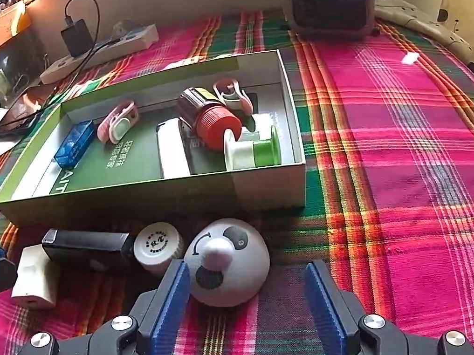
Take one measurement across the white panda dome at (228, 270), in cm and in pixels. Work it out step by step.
True span ≈ 4.2 cm
Opposite edges: (218, 220), (236, 306)
Apparent span = √((236 − 218)² + (306 − 220)²) = 88 px
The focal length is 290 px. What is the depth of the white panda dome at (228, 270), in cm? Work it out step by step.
Distance = focal length × true span ÷ apparent span = 290 × 4.2 ÷ 88 = 13.8 cm
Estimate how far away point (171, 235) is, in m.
0.144
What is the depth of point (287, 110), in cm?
21.2
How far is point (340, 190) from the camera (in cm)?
16.6
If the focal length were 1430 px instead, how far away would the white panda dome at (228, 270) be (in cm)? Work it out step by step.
Distance = focal length × true span ÷ apparent span = 1430 × 4.2 ÷ 88 = 68.2 cm
